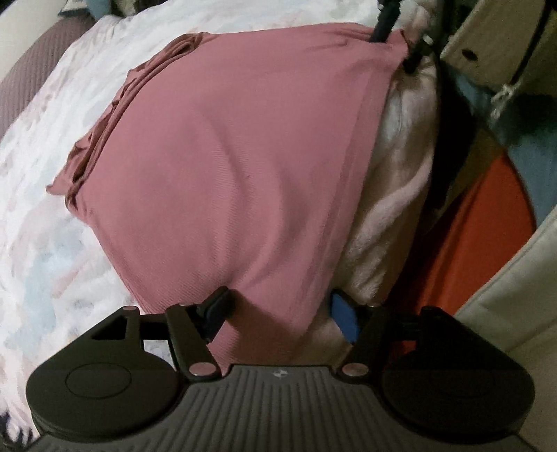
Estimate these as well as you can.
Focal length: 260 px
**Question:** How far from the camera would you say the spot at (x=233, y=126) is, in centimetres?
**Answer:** 19.2 centimetres

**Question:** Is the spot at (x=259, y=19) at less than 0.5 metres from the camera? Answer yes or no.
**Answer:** Yes

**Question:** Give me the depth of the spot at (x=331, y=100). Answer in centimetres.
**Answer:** 17.5 centimetres

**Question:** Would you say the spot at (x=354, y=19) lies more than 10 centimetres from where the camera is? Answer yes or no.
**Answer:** Yes

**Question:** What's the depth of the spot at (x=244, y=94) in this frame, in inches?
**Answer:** 8.2 inches

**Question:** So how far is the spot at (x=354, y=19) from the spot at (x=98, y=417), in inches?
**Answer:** 16.3 inches

